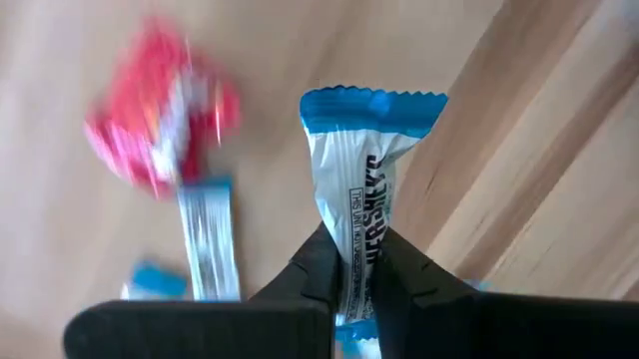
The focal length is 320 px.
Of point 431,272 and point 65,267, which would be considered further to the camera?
point 65,267

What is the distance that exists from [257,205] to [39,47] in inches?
5.87

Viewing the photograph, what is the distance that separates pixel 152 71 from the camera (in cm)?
17.2

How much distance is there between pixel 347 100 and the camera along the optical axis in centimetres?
8.2

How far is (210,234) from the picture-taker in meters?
0.201

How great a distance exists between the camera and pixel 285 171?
0.195 m

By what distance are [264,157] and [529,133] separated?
15.7 cm

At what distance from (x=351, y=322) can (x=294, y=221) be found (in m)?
0.119

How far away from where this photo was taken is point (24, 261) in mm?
210

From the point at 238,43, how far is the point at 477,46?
0.132 metres

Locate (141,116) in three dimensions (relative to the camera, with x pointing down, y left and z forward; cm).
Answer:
(-3.6, 9.8, 17.4)

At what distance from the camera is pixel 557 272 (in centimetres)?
21.0

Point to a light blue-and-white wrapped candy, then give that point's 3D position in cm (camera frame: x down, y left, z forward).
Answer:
(364, 189), at (0.2, -1.1, 8.4)

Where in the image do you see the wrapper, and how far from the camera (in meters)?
[361,237], 0.085 meters

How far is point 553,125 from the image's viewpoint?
18.7cm

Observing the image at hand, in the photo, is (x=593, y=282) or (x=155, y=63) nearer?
(x=155, y=63)

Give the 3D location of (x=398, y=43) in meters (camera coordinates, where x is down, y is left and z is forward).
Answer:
(-0.076, -0.043, 0.177)

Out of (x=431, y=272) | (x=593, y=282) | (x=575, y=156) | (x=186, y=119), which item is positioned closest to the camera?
(x=431, y=272)

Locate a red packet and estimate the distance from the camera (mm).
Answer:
(161, 115), 170 mm

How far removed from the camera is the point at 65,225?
0.669 feet
